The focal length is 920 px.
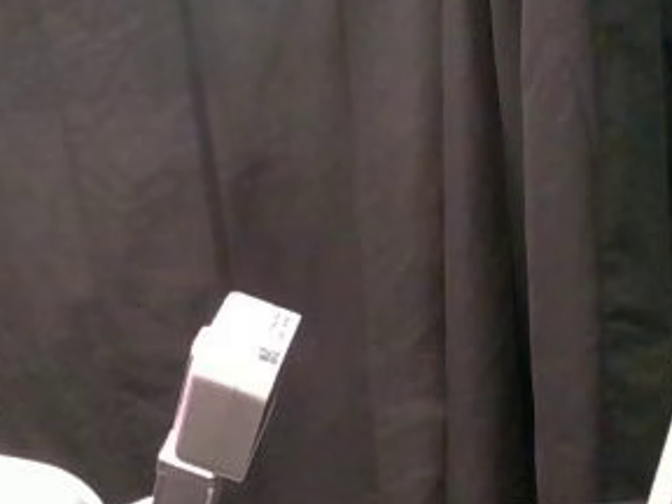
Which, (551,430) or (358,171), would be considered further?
(358,171)

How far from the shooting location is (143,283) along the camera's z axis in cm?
120.0

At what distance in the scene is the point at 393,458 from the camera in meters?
1.177

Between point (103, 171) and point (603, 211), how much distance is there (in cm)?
63.7

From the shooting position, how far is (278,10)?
1.148m

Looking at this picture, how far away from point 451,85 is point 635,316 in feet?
1.018

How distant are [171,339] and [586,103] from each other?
2.053ft

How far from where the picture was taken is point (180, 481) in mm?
277

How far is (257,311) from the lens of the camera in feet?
0.895

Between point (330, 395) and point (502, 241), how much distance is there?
352 millimetres

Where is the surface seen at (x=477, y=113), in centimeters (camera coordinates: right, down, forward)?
(14.4, -14.0, 97.5)

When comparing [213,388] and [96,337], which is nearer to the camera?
[213,388]

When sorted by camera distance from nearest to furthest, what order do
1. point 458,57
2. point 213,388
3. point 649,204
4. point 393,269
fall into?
point 213,388, point 649,204, point 458,57, point 393,269

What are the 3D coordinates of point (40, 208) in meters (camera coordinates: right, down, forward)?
(-0.385, -0.055, 1.194)

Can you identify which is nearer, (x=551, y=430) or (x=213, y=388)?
(x=213, y=388)

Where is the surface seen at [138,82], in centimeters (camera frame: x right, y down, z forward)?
(-24.6, -20.8, 116.5)

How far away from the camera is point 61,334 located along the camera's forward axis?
47.83 inches

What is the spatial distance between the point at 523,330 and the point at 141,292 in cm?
50.5

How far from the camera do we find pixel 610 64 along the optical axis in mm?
841

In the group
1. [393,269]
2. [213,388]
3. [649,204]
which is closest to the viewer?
[213,388]

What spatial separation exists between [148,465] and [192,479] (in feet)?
3.306

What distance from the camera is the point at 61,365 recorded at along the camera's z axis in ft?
4.004

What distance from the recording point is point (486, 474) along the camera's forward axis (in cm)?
101.0
